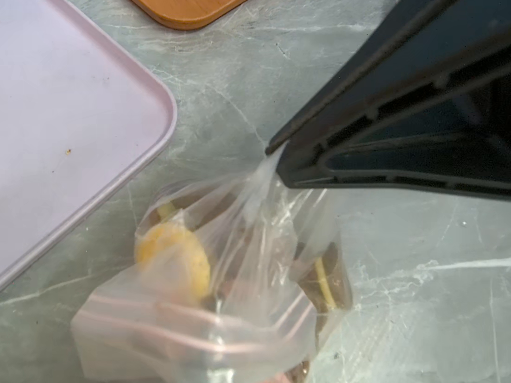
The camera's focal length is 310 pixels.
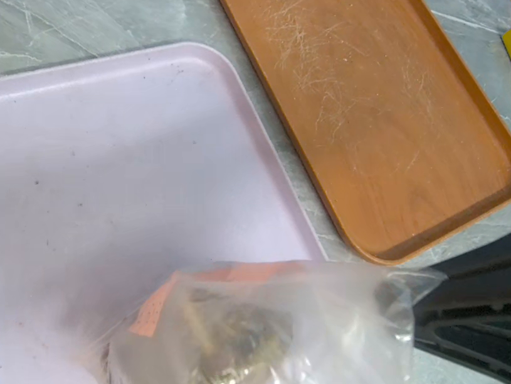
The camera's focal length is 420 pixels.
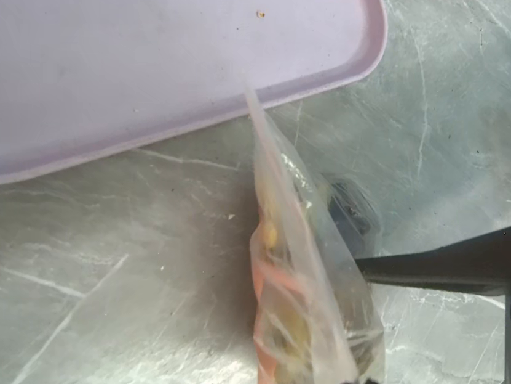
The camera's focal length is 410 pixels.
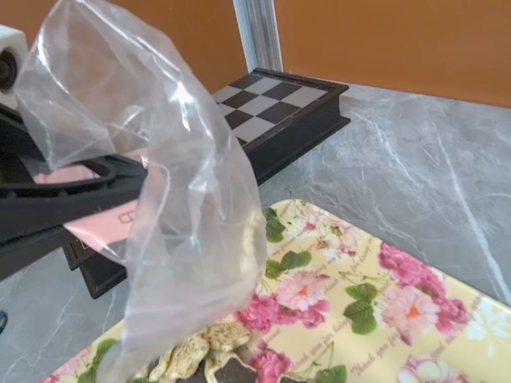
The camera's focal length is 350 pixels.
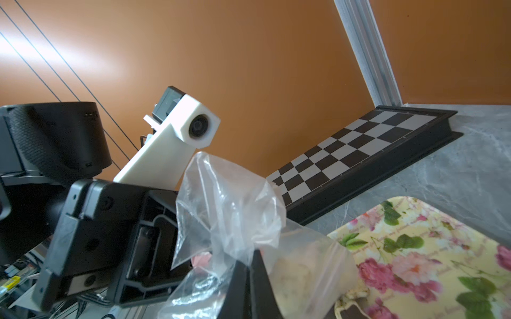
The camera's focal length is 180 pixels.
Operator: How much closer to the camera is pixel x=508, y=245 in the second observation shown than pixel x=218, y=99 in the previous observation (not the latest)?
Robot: 0.312 meters.
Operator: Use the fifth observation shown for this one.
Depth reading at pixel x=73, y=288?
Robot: 0.095 meters.
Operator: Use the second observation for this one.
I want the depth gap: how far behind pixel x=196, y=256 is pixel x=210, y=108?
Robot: 0.047 meters.
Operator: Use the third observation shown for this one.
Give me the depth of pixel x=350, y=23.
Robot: 0.230 meters.
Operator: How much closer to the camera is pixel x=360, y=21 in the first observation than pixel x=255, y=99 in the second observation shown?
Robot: 0.046 meters.
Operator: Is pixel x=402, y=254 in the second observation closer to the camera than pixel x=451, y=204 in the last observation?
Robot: Nope.
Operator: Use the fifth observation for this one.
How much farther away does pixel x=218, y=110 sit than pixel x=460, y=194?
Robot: 0.265 meters.
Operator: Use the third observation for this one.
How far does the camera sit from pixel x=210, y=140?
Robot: 0.205 meters.
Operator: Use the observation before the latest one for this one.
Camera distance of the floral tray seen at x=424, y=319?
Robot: 0.212 meters.
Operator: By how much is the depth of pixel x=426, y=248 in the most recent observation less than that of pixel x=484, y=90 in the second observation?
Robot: 0.285 meters.
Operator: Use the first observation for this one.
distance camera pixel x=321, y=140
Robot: 0.097 meters.
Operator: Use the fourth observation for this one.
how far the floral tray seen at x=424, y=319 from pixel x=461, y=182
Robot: 0.130 meters.
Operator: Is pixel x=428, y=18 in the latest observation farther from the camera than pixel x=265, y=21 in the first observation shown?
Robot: Yep.
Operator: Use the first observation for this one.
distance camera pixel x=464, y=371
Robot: 0.188 meters.
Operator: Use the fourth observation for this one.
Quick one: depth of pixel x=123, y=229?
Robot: 0.113 meters.
